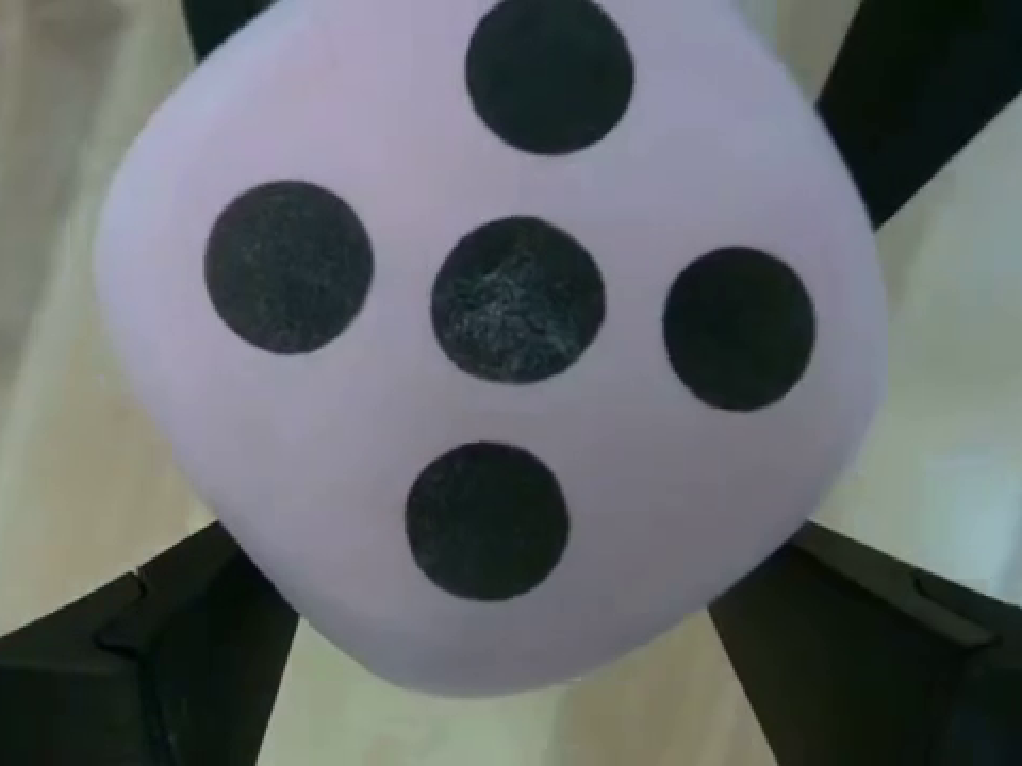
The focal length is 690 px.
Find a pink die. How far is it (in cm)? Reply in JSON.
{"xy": [490, 275], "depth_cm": 6.8}
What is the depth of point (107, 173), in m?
0.148
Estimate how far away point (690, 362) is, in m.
0.069
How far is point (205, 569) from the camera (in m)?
0.073
